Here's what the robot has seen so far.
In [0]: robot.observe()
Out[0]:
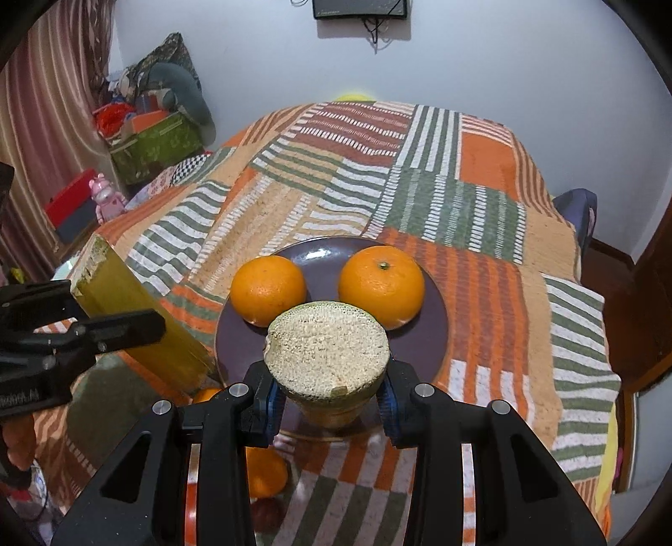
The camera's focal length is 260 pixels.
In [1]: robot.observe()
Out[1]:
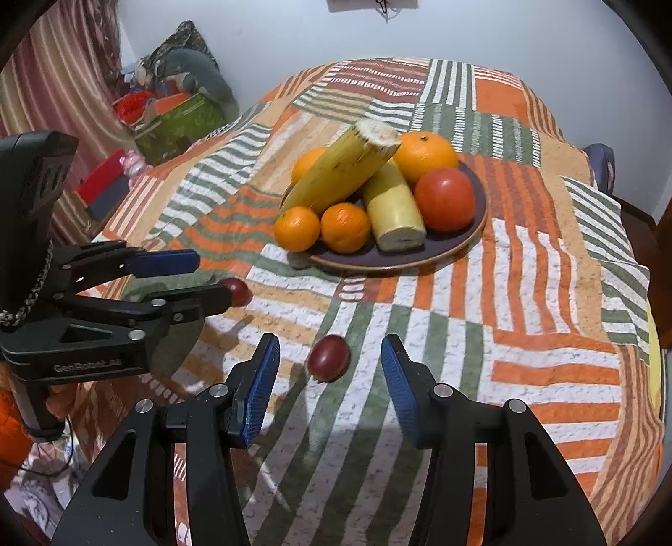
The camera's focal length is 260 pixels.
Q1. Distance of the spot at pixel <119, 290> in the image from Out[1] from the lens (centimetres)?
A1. 21.1 centimeters.

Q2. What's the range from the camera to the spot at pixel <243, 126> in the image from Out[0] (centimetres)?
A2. 125.5 centimeters.

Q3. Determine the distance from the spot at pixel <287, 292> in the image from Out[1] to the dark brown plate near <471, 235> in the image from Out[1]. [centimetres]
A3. 13.9 centimeters.

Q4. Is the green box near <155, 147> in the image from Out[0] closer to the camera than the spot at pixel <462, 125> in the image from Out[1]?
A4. No.

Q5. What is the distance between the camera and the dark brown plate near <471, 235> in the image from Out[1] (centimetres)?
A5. 16.5 centimeters.

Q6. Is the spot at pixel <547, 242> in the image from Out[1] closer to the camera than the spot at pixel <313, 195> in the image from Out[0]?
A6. Yes.

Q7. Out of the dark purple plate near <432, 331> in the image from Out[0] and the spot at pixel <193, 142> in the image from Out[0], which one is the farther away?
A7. The spot at pixel <193, 142> in the image from Out[0].

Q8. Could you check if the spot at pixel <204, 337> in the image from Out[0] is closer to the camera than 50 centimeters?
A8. Yes.

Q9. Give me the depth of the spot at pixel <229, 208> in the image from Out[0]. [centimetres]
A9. 29.8 centimeters.

